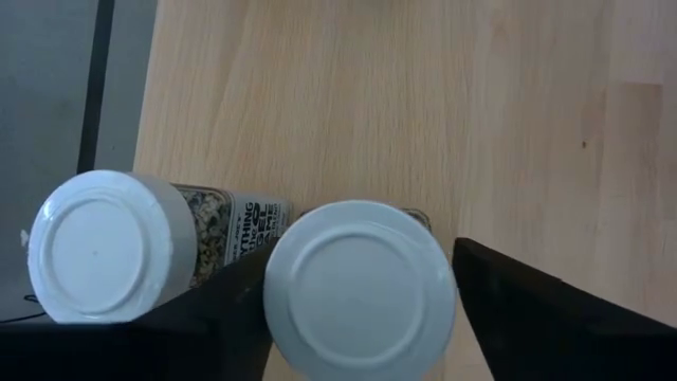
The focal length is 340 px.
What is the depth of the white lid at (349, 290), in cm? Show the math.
True size ≈ 4.3 cm
Edges: (264, 290), (455, 290)
Size in the image = 455 − 264 = 191 px
Distance from the camera = focal length × true size / size in the image = 340 × 4.3 / 191 = 7.7 cm
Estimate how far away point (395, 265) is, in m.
0.076
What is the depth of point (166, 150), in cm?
21.0
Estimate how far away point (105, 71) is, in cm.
123.5
